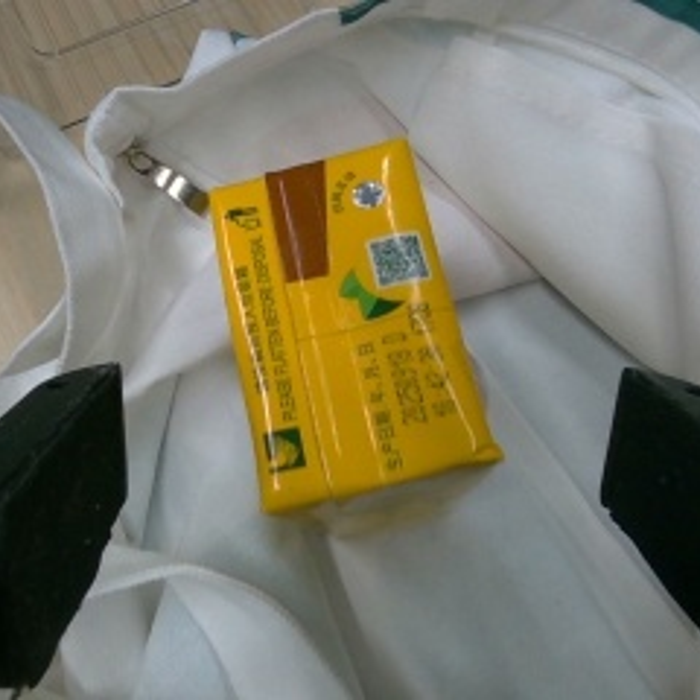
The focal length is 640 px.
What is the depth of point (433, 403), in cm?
10.5
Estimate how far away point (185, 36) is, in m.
0.28
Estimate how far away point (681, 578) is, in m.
0.08
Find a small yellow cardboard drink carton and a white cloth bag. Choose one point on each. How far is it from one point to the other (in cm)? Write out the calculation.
Small yellow cardboard drink carton: pixel (366, 409), depth ≈ 10.6 cm
White cloth bag: pixel (675, 237), depth ≈ 18.4 cm
Difference in the image plane ≈ 10.7 cm
Depth difference = 18.4 − 10.6 = 7.8 cm
Distance = √(difference in the image plane² + depth difference²) = √(10.7² + 7.8²) = 13.2 cm
